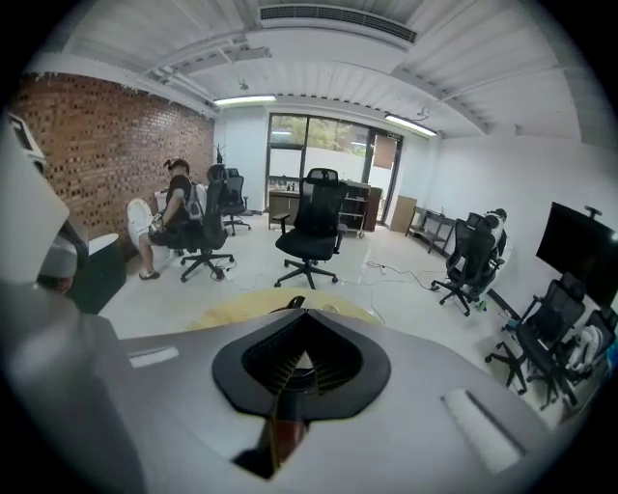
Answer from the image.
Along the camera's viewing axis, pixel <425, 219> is 314 cm out.
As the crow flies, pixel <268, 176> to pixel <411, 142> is 389 cm.
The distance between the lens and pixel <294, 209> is 274 cm.
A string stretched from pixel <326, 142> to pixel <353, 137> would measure 73 cm.
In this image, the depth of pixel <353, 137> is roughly 320 cm.
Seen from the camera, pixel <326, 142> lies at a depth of 326 cm.
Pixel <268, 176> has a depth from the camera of 362 cm.
